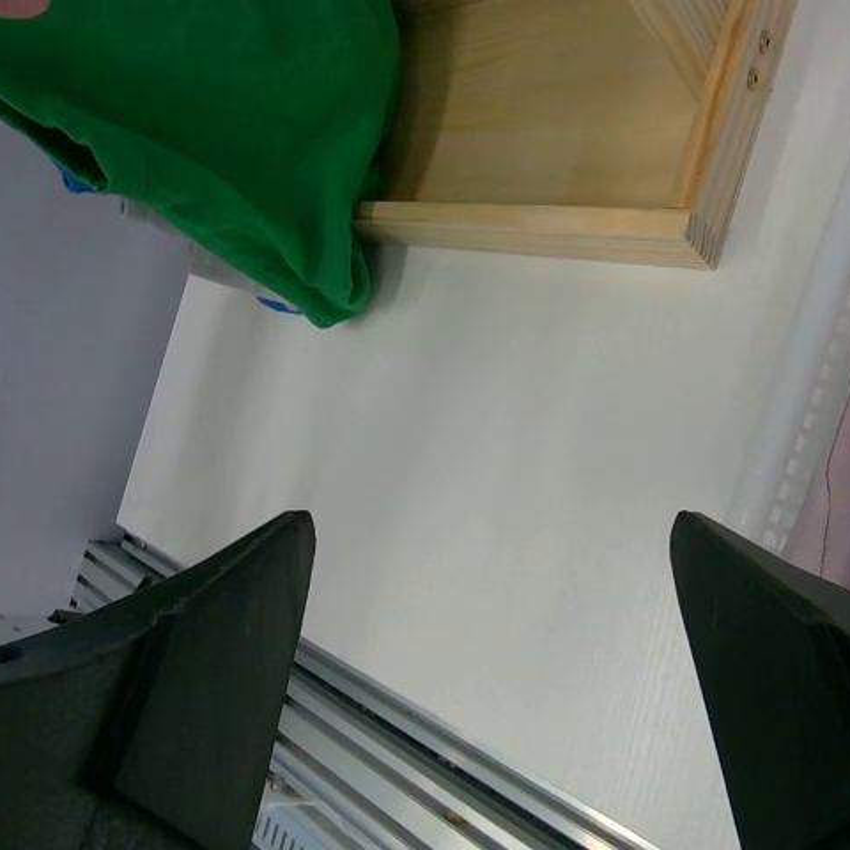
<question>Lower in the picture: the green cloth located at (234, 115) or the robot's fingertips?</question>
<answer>the robot's fingertips</answer>
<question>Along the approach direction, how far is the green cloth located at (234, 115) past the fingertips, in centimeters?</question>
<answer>38.1 cm</answer>
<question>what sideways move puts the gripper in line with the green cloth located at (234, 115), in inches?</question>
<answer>left 6.9 in</answer>
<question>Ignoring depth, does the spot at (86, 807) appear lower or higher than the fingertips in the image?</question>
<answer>lower</answer>
